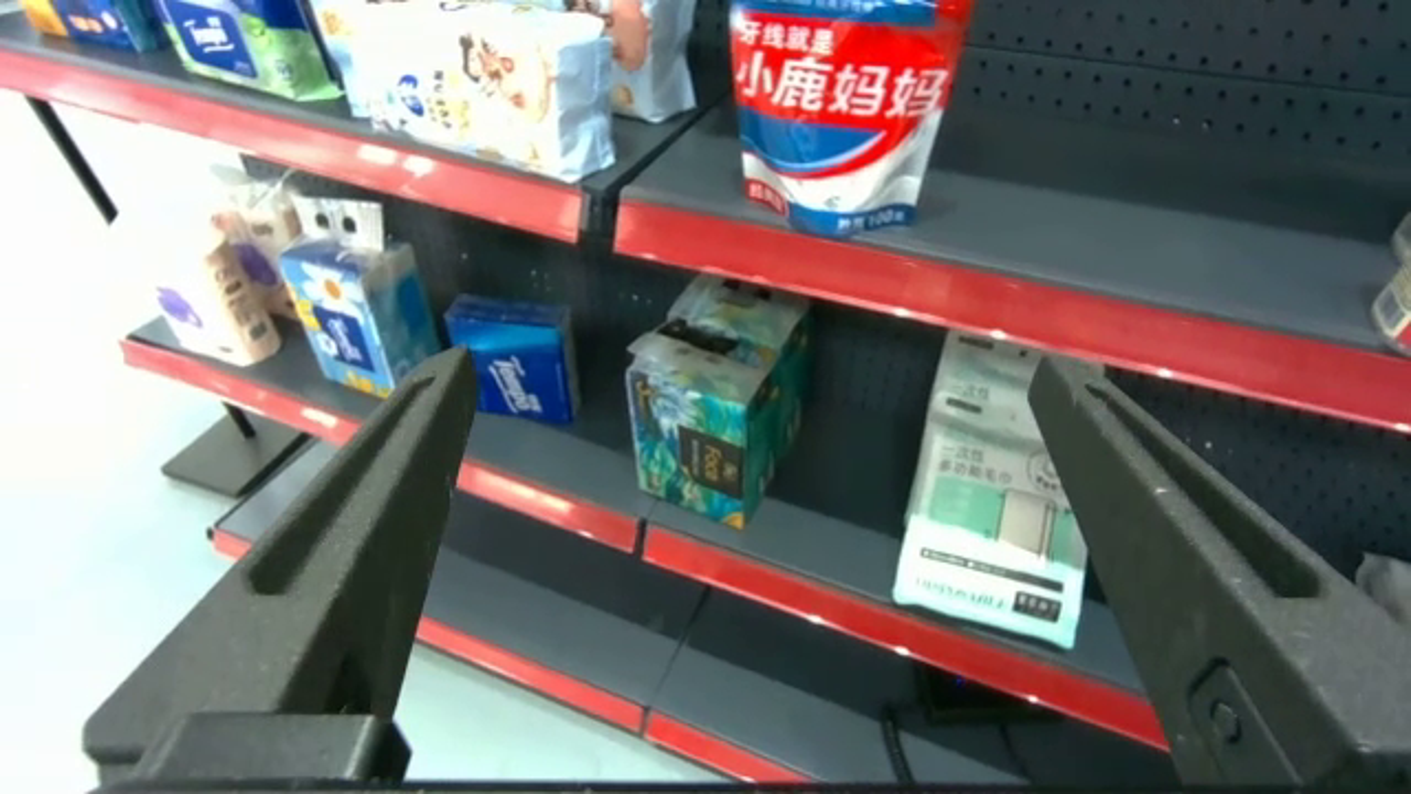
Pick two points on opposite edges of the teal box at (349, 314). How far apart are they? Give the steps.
True size ≈ 15.1 cm
Endpoints: (306, 331), (422, 288)
Apparent size = sqrt((422 - 306)^2 + (331 - 288)^2) = 124 px
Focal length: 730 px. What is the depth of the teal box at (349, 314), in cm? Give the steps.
Distance from the camera = focal length * true size / apparent size = 730 * 15.1 / 124 = 88.9 cm
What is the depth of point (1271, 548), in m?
0.081
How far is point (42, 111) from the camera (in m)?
1.018
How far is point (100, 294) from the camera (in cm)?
156.8
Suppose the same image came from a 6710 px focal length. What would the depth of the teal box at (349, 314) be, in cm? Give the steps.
Distance from the camera = focal length * true size / apparent size = 6710 * 15.1 / 124 = 817.1 cm
